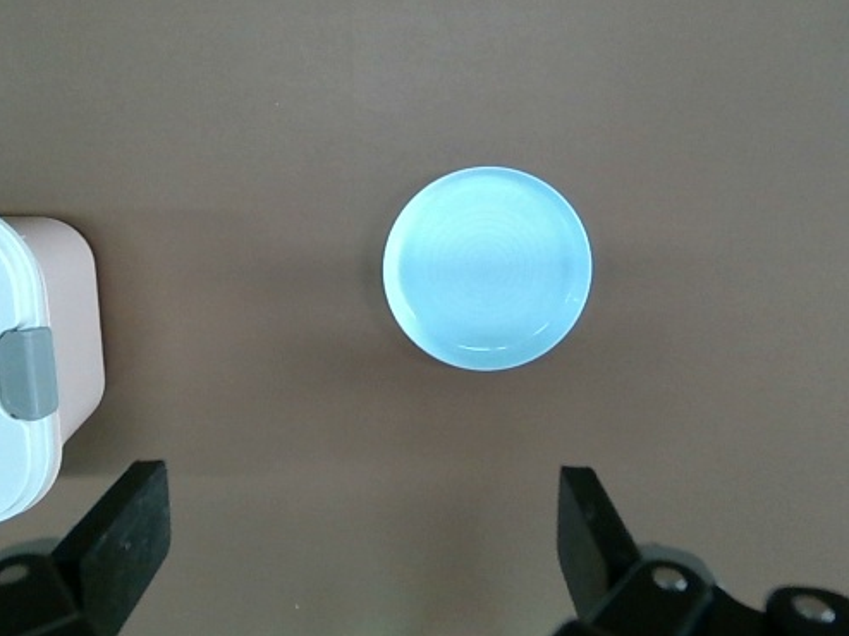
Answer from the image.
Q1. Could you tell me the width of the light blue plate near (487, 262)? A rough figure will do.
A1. 18 cm

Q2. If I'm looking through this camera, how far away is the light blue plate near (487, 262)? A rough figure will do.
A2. 60 cm

